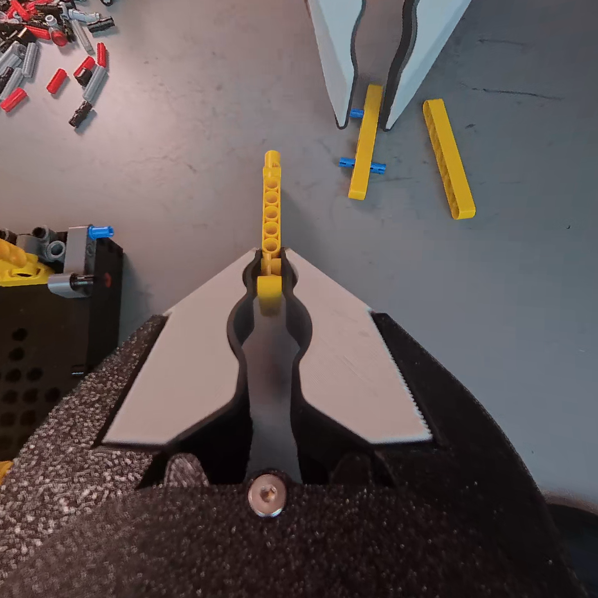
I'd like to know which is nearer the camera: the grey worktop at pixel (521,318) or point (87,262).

point (87,262)

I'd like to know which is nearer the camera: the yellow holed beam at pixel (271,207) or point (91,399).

point (91,399)

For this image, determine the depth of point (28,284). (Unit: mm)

about 128 mm

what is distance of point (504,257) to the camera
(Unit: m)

about 0.169 m

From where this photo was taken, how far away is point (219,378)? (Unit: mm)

about 76 mm

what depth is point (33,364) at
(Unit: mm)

about 123 mm

